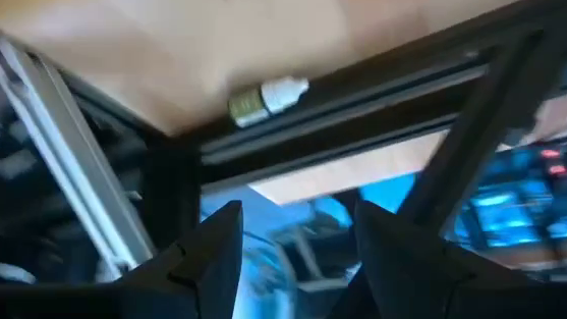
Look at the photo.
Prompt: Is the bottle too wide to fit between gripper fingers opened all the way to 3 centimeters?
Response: no

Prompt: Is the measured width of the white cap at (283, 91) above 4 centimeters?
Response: no

